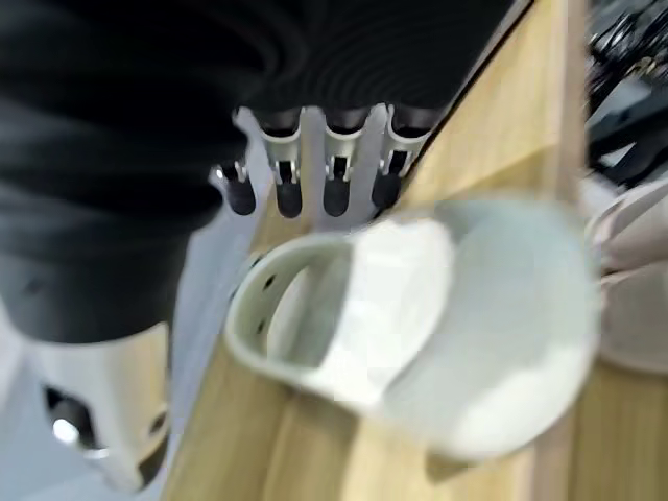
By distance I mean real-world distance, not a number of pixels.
(1) How far do you reckon the spot at <414, 147> is from the spot at <246, 25>?
Solution: Best guess: 8.5 cm.
(2) How far from the camera would you say the spot at <414, 147> is?
Solution: Estimated at 12.0 cm.
(3) What's the distance from my viewpoint to the spot at <91, 404>?
Solution: 6.3 cm, roughly.
